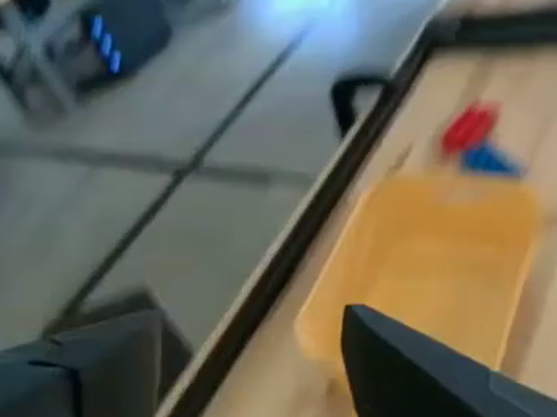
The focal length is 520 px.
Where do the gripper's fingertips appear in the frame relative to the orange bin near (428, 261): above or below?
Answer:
below
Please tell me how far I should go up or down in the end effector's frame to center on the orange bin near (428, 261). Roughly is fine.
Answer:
down: 13 cm
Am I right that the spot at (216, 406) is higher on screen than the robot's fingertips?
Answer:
no
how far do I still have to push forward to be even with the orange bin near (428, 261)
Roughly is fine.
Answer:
roughly 36 cm
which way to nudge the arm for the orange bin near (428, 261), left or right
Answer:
right
